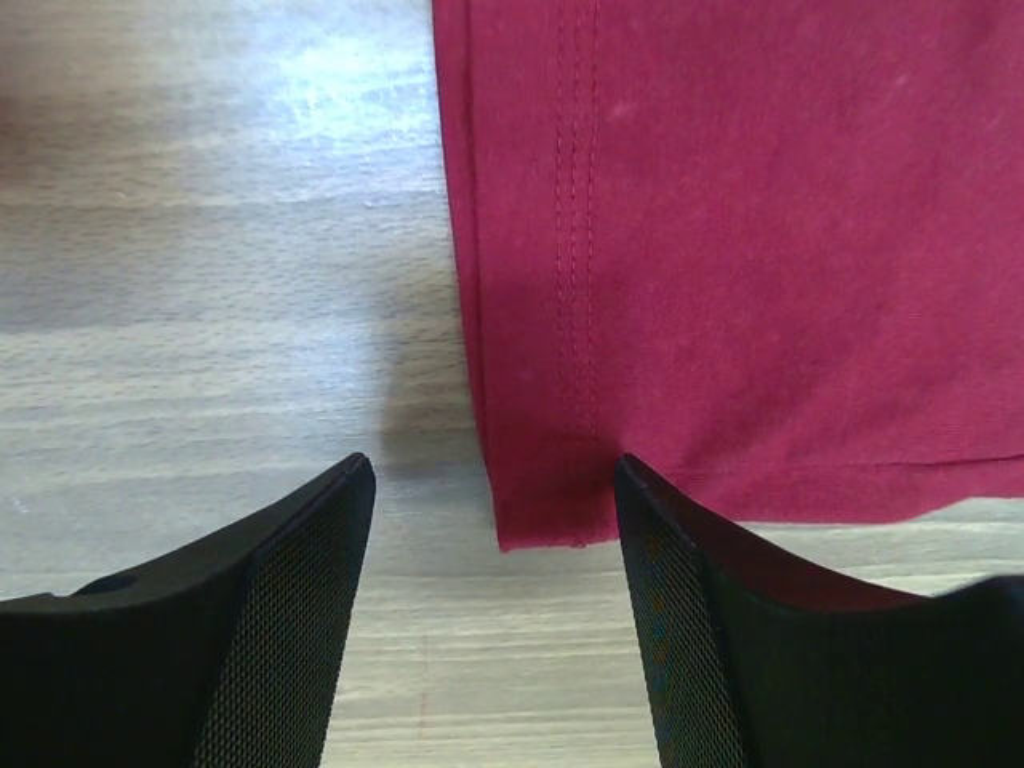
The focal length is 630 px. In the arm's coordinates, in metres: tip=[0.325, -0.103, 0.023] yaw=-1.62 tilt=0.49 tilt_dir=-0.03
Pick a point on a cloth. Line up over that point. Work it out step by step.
Cloth: pixel (738, 215)
Spot straight below the gripper: (491, 454)
Error right in the picture ≈ 0.053 m
Error up in the picture ≈ 0.058 m
Picture right, in the arm's axes = (cos(yaw), sin(yaw)) = (cos(-1.62), sin(-1.62)) = (-0.049, -0.999)
Picture up, in the arm's axes = (-sin(yaw), cos(yaw)) = (0.999, -0.049)
Move = error right × picture right + error up × picture up = 0.053 × (-0.049, -0.999) + 0.058 × (0.999, -0.049) = (0.055, -0.056) m
New position = tip + move = (0.325, -0.103) + (0.055, -0.056) = (0.380, -0.159) m
Distance to move = √(0.055² + (-0.056)²) = 0.078 m
Already lined up (within 0.02 m)? 0.078 ≥ 0.02, so no
